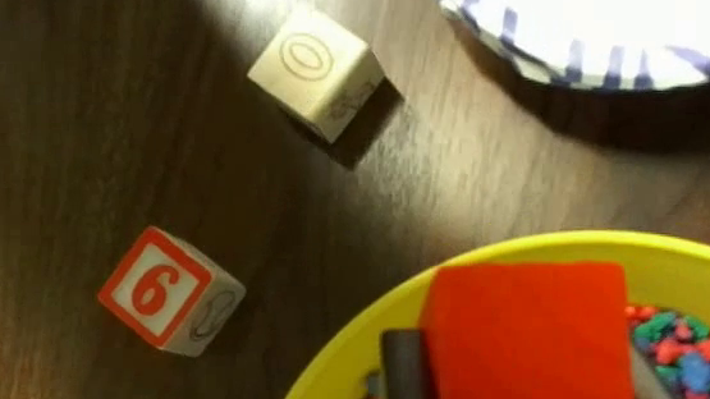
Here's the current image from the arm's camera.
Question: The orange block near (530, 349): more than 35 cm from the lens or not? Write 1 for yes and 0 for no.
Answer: 0

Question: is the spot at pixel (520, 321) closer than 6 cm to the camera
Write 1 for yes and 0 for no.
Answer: 0

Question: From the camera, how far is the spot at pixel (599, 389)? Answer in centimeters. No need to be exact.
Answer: 15 cm.

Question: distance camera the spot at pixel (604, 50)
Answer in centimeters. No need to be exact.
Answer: 27 cm.

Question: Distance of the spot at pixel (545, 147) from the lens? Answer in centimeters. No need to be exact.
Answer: 31 cm.

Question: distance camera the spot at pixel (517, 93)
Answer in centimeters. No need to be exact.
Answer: 32 cm.

